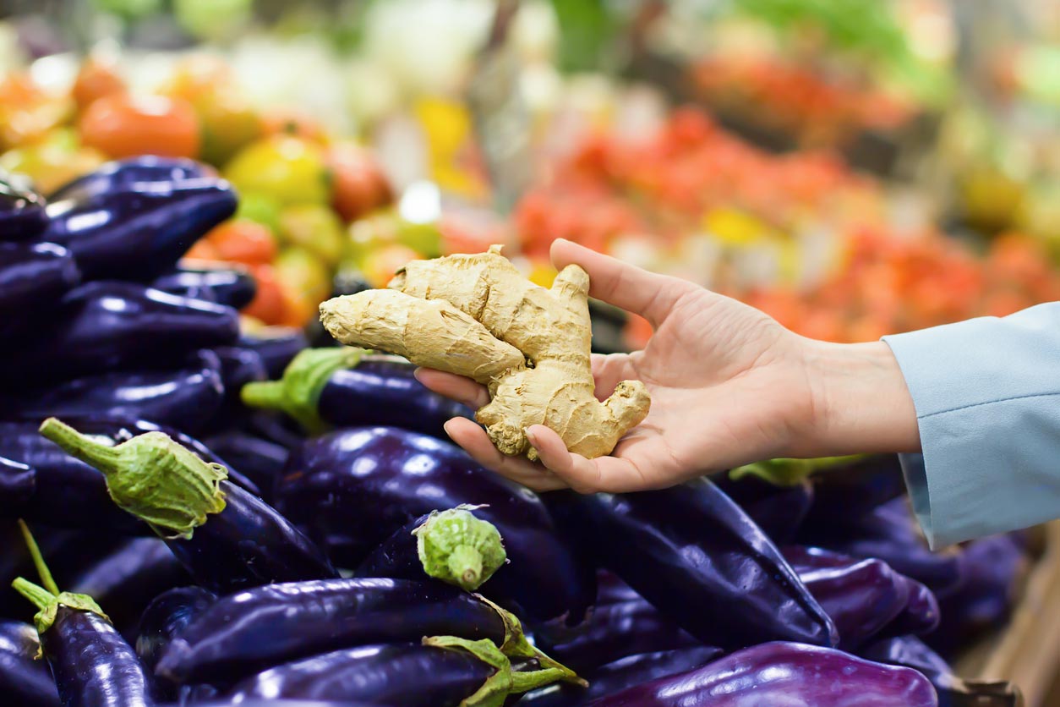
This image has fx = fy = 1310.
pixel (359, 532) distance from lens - 22.4 inches
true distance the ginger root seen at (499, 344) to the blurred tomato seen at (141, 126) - 20.1 inches
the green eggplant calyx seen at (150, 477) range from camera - 19.3 inches
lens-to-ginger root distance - 21.3 inches
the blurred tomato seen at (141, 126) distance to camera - 37.2 inches
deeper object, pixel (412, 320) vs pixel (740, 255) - pixel (740, 255)
